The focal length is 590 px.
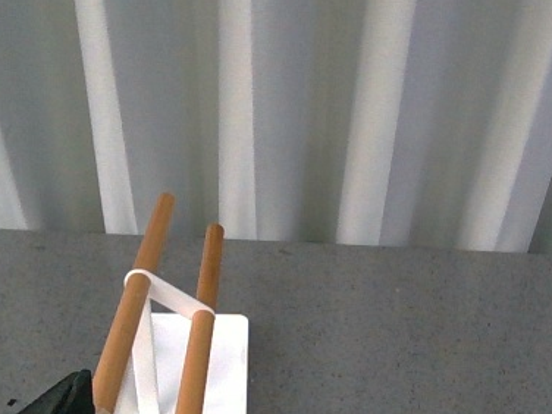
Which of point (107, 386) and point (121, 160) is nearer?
point (107, 386)

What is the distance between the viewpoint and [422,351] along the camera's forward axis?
1.729 ft

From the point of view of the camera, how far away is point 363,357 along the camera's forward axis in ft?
1.693

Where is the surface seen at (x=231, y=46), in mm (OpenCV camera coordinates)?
(-44, -158, 602)

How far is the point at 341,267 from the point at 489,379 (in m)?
0.214

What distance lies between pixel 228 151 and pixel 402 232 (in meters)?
0.232

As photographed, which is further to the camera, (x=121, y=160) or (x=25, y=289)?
(x=121, y=160)

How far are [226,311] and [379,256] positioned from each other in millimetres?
213

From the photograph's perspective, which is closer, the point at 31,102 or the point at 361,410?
the point at 361,410

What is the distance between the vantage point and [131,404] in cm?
44.5

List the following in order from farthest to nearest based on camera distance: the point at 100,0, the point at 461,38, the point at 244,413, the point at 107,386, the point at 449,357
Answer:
the point at 461,38, the point at 100,0, the point at 449,357, the point at 244,413, the point at 107,386

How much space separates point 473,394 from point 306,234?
1.001 feet

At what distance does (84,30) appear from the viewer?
1.935ft

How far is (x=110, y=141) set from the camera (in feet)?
2.122

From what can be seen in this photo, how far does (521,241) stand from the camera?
0.714 metres

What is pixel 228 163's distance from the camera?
66.8 cm

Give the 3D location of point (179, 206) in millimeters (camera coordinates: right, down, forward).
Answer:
(-116, 0, 713)

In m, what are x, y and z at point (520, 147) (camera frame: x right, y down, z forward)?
(0.264, -0.063, 0.643)

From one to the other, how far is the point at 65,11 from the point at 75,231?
0.248m

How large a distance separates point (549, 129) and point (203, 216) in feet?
1.329

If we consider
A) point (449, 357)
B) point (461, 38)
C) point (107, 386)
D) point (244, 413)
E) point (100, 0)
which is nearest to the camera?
point (107, 386)

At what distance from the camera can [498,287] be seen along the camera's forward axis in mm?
638

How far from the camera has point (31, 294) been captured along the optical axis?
0.581 meters
